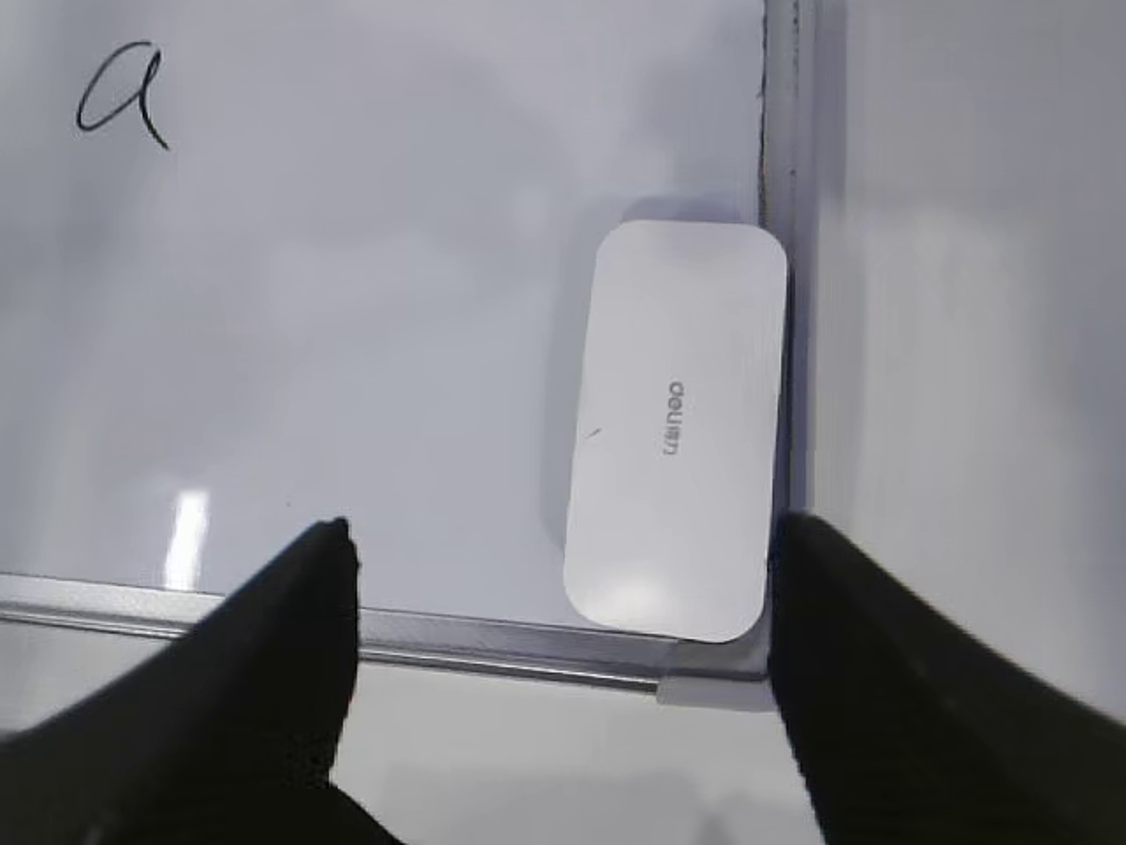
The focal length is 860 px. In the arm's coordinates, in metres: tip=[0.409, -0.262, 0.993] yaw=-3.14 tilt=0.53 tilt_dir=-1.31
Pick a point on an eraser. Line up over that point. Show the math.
Eraser: at (678, 449)
Spot straight below the gripper: (622, 513)
Error right in the picture: about 0.018 m
Error up in the picture: about 0.020 m
Picture right, in the arm's axes = (cos(yaw), sin(yaw)) = (cos(-3.14), sin(-3.14)) = (-1.000, -0.002)
Picture up, in the arm's axes = (-sin(yaw), cos(yaw)) = (0.002, -1.000)
Move = error right * picture right + error up * picture up = 0.018 * (-1.000, -0.002) + 0.020 * (0.002, -1.000) = (-0.018, -0.020) m
Target = tip + move = (0.409, -0.262) + (-0.018, -0.020) = (0.391, -0.282) m
Length of the move = sqrt((-0.018)^2 + (-0.020)^2) = 0.027 m
Lined up already (within 0.02 m)? 0.027 >= 0.02, so no
